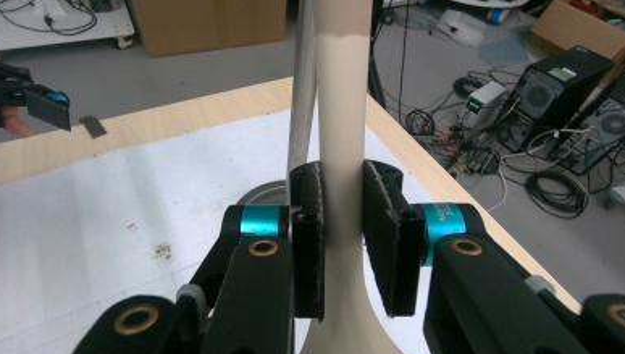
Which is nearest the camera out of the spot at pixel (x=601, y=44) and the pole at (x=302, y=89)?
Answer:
The pole at (x=302, y=89)
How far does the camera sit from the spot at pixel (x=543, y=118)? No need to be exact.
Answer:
1.4 m
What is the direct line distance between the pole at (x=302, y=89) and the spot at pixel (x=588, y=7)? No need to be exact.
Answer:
2.7 m
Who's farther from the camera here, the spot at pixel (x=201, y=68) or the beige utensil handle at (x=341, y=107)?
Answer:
The spot at pixel (x=201, y=68)
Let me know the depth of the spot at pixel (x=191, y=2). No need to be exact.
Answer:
1.6 m
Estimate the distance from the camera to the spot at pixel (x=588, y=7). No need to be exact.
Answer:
2.1 m
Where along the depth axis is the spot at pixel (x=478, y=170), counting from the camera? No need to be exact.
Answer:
1.4 m
